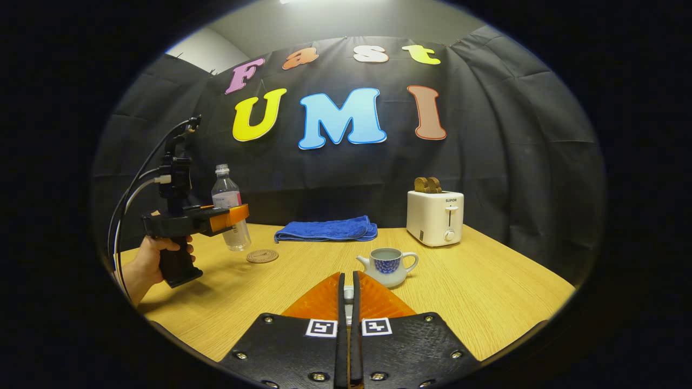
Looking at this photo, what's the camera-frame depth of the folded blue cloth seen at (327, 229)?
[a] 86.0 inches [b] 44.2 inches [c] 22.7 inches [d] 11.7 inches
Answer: c
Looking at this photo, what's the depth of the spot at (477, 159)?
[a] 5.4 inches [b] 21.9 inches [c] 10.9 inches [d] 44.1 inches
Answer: b
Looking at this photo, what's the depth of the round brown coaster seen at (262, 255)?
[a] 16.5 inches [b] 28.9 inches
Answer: a
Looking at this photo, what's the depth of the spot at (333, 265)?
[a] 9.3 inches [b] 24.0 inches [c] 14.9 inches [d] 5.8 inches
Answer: c
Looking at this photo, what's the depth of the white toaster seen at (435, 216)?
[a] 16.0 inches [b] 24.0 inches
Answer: a
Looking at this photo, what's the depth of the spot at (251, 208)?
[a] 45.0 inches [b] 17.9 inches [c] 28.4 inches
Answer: c
